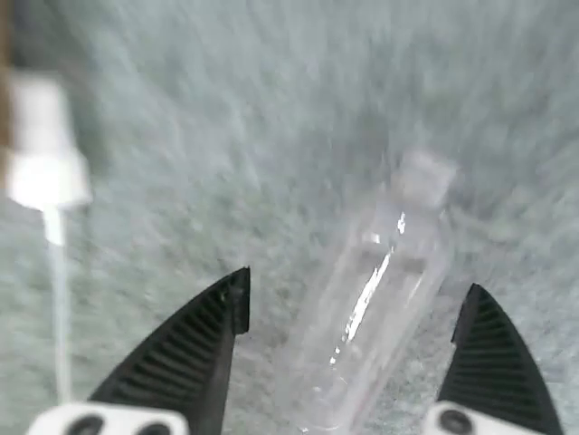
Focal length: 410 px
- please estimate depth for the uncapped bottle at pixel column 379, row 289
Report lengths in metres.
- ~0.174 metres.
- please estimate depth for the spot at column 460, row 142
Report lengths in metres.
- ~0.150 metres.
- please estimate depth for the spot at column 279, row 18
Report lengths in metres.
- ~0.135 metres.
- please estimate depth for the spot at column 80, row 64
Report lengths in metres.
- ~0.140 metres.
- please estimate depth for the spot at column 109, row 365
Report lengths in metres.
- ~0.188 metres.
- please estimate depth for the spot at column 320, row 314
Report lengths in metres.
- ~0.179 metres.
